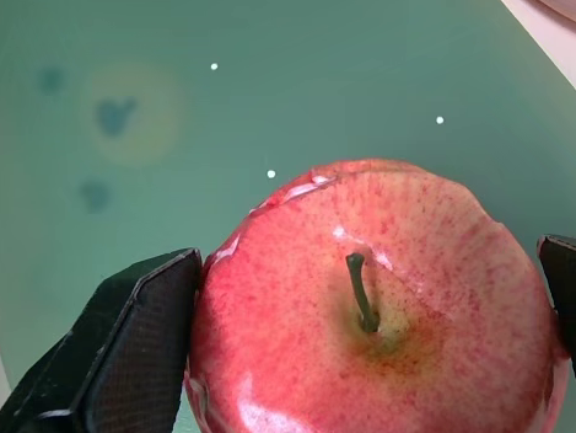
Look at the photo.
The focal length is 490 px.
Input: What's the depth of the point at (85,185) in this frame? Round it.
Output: 18 centimetres.
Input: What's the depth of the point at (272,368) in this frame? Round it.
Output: 8 centimetres.
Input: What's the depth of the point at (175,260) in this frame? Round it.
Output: 9 centimetres.
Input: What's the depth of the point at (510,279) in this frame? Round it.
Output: 8 centimetres.
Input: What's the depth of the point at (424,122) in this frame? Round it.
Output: 18 centimetres.
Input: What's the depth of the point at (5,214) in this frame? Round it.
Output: 17 centimetres.
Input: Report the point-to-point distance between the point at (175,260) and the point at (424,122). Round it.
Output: 12 centimetres.
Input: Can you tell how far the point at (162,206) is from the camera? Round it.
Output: 17 centimetres.
